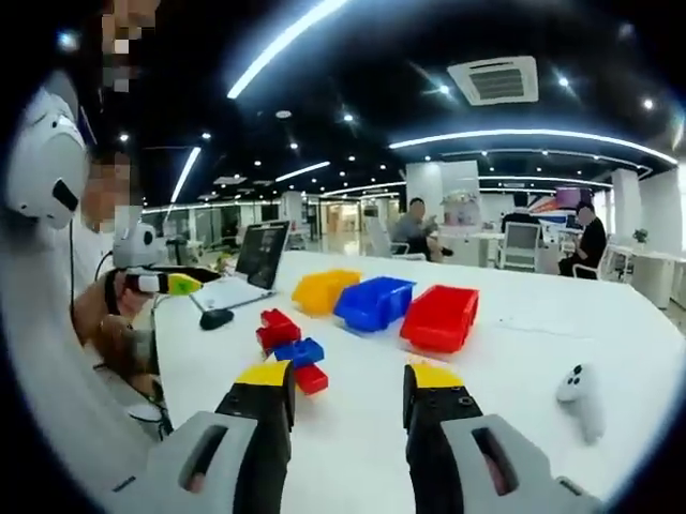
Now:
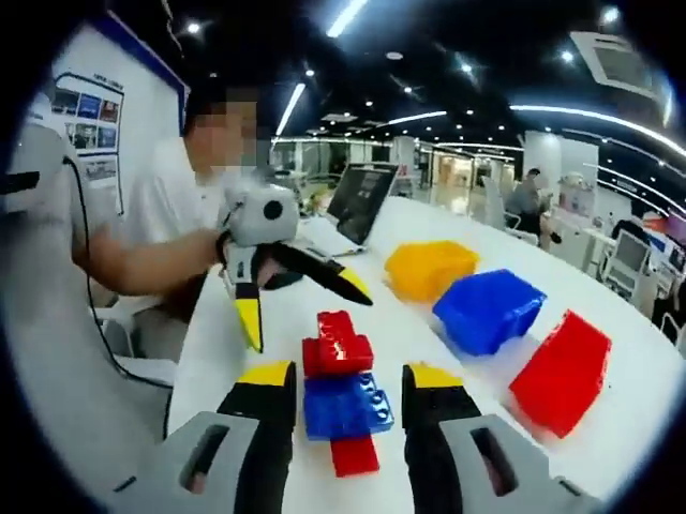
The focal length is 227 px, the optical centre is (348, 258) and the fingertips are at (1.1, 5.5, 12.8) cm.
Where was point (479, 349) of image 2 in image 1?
[374, 326]
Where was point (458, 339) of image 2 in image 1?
[357, 325]
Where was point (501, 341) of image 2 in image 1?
[387, 316]
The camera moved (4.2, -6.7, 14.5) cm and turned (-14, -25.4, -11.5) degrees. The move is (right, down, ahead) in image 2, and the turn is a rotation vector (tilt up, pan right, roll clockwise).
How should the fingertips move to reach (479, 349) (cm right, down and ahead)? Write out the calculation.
Same point in image 1: (374, 326)
Lens distortion: too large to triangulate
Depth by eye ≈ 24.8 cm
Right of the camera ≈ 17.6 cm
Down from the camera ≈ 12.2 cm
Offset = (right, down, depth) - fingertips = (17.6, 12.2, 24.8) - (1.1, 5.5, 12.8) = (16.5, 6.7, 12.0) cm
Would closing now pinch that exact spot? no
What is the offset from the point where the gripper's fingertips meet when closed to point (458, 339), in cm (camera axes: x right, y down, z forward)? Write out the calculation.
Same point in image 1: (357, 325)
Lens distortion: too large to triangulate
Depth by eye ≈ 28.7 cm
Right of the camera ≈ 16.0 cm
Down from the camera ≈ 11.9 cm
Offset = (right, down, depth) - fingertips = (16.0, 11.9, 28.7) - (1.1, 5.5, 12.8) = (14.9, 6.4, 15.9) cm
Would closing now pinch that exact spot? no
